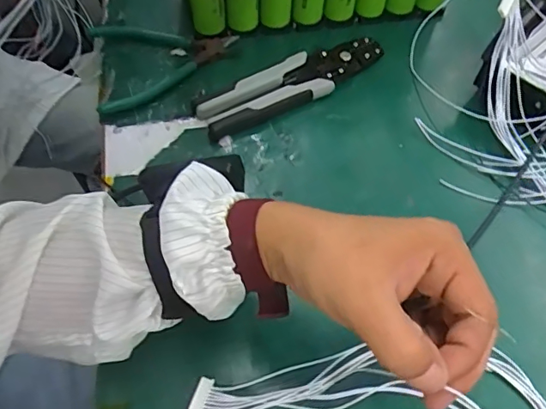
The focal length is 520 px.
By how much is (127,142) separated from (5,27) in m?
0.404

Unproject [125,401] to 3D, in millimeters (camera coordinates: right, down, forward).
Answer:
(-97, 130, 340)

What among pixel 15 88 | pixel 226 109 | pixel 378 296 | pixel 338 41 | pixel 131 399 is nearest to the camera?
pixel 378 296

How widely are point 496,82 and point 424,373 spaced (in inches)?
12.65

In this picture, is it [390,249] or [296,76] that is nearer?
[390,249]

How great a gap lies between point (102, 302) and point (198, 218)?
2.99 inches

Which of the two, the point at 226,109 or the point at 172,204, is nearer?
the point at 172,204

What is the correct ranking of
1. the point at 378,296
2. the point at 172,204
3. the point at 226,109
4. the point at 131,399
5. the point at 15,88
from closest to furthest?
the point at 378,296, the point at 172,204, the point at 131,399, the point at 226,109, the point at 15,88

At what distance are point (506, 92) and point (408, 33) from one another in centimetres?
14.1

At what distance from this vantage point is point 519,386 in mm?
356

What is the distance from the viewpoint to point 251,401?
1.113 ft

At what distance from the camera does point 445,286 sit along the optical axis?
25.4 cm

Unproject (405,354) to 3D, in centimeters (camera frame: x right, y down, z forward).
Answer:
(5.9, 6.6, 22.7)

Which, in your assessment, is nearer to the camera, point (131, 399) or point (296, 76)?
point (131, 399)

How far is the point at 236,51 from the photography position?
19.94 inches

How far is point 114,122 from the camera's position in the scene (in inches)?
17.94

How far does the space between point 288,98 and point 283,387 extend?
256mm

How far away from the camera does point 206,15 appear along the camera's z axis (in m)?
0.486

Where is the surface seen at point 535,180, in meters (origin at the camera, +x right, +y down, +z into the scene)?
(0.222, -0.021, 0.436)

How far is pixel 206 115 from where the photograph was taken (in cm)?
46.2

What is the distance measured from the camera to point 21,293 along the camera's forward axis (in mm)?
317

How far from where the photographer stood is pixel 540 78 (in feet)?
1.593

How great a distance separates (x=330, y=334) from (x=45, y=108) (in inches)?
18.74
